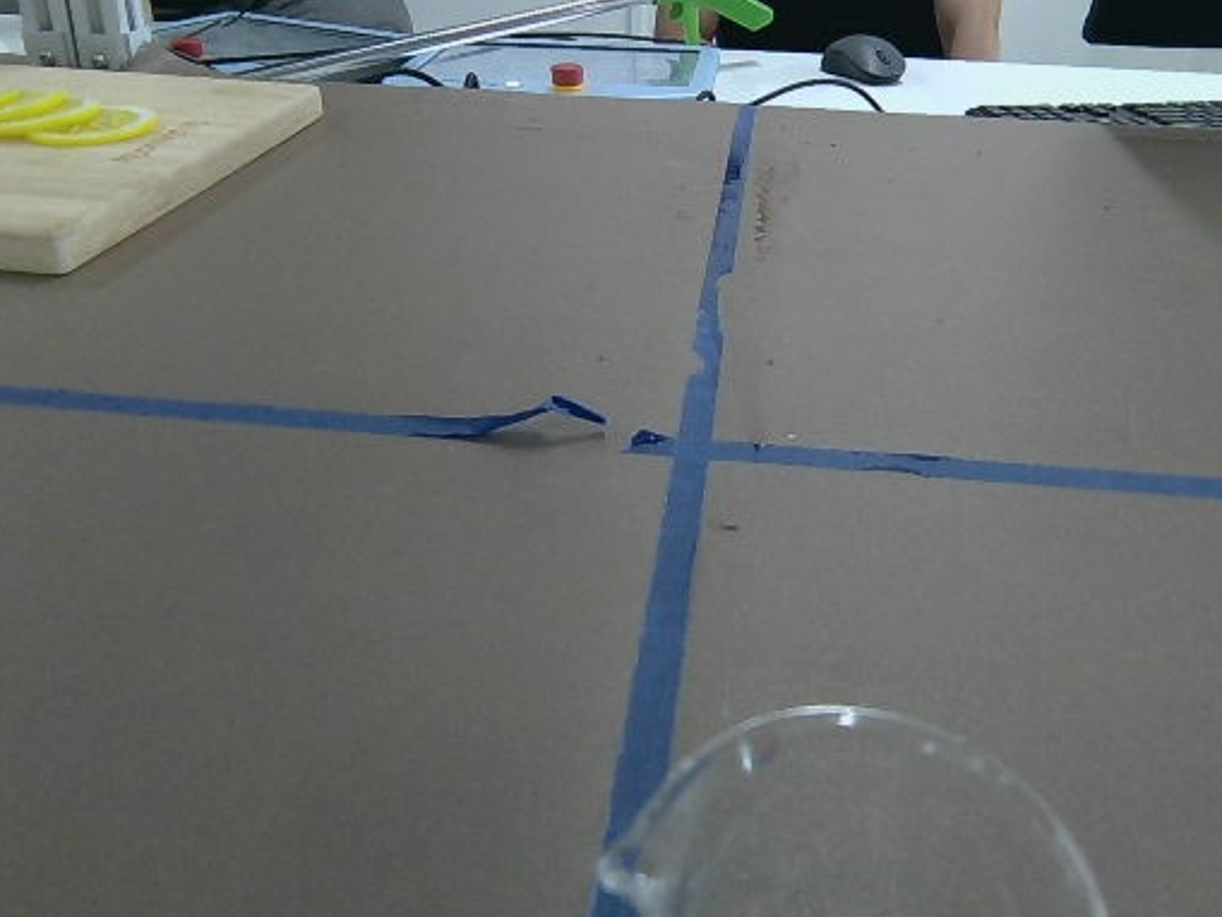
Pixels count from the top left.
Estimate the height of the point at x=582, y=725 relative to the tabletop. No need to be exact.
Relative to the tabletop, the height of the point at x=582, y=725 is 0 centimeters.
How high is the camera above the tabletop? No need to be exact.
The camera is 16 centimeters above the tabletop.
